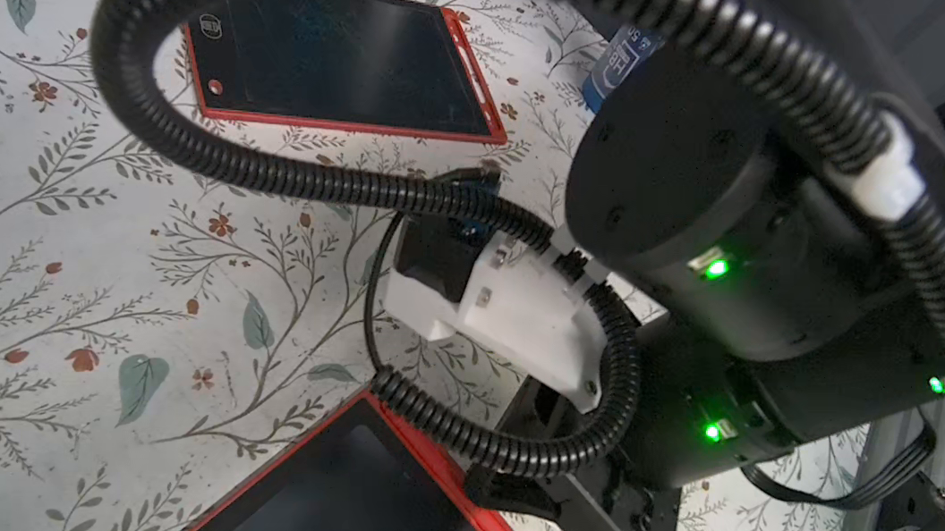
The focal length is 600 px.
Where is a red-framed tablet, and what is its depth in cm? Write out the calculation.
Pixel: (318, 55)
Edge pixels: (185, 44), (481, 69)
Size in pixels = √((481 − 185)² + (69 − 44)²) = 297 px
Actual size ≈ 22.4 cm
Distance = focal length × actual size ÷ size in pixels = 600 × 22.4 ÷ 297 = 45.3 cm
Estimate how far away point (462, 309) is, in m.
0.209
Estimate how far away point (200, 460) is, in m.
0.267
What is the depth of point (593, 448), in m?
0.180
